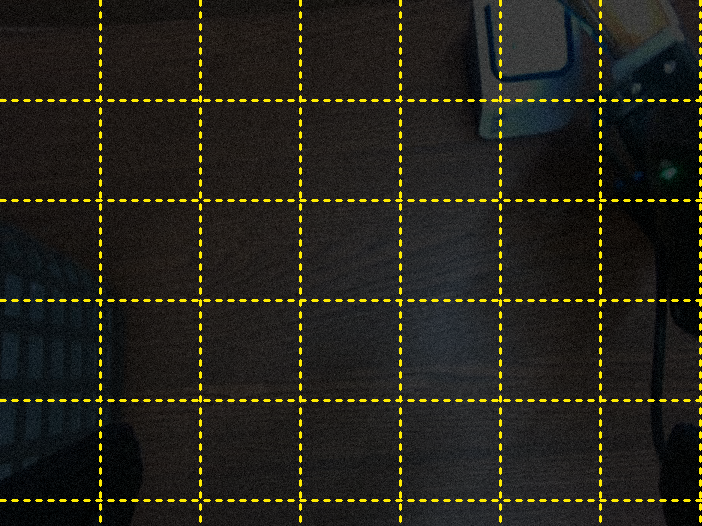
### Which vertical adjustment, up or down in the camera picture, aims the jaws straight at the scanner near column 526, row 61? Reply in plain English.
That's a move up.

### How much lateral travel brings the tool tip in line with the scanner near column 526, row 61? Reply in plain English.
My estimate is 11.5 cm to the right.

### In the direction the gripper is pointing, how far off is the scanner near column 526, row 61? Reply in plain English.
39.6 cm or so.

